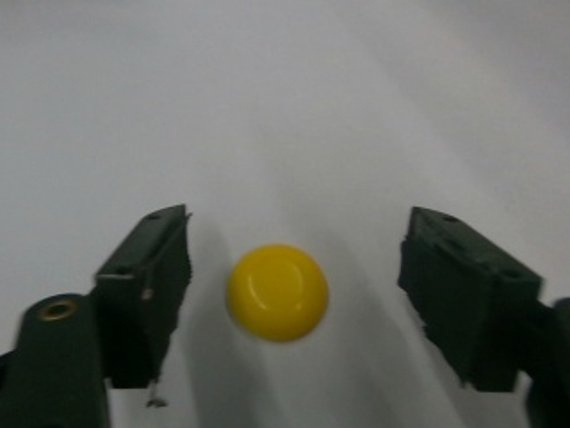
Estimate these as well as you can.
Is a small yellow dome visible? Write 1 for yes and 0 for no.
1
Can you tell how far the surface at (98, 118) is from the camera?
147 millimeters
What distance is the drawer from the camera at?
Not in the image
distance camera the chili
No chili visible
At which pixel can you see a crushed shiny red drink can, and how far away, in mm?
Can't see any crushed shiny red drink can
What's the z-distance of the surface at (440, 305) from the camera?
82 millimeters
